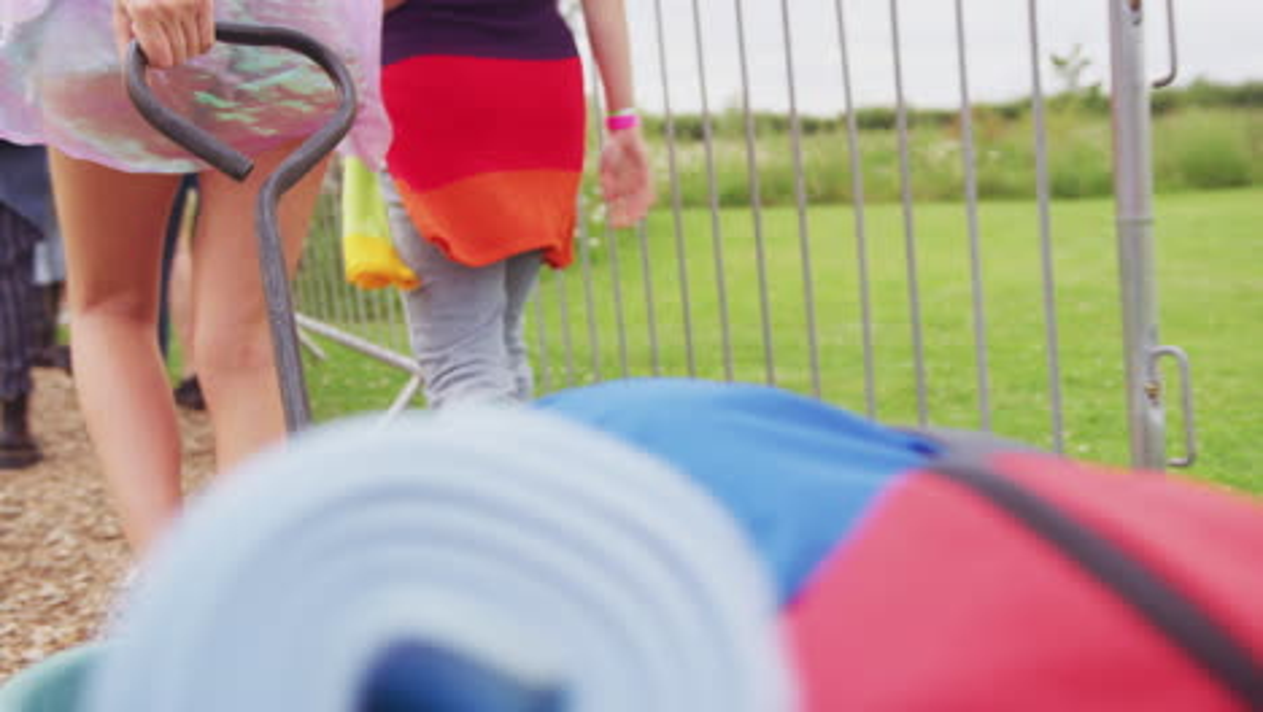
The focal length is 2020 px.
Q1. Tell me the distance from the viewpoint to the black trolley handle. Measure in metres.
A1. 2.16m.

